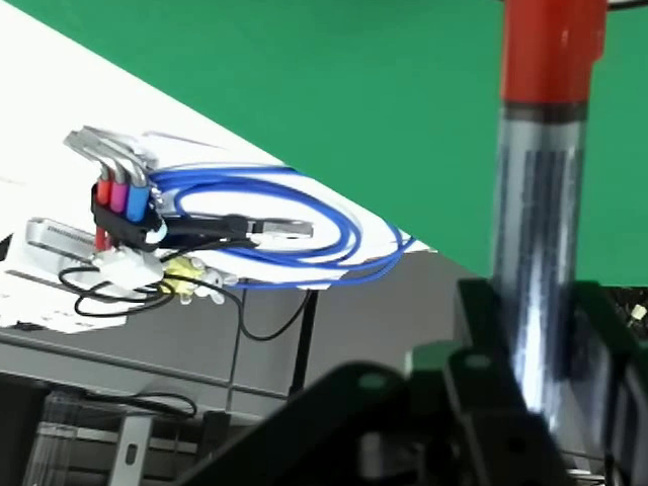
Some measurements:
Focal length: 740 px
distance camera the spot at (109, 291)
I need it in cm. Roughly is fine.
Looks like 81 cm.
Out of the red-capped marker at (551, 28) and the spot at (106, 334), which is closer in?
The red-capped marker at (551, 28) is in front.
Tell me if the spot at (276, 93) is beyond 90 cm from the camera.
no
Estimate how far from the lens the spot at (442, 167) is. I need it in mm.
Maybe 472 mm.
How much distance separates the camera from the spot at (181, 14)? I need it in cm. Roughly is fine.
36 cm from the camera.
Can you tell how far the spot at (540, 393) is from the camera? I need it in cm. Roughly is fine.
About 15 cm.
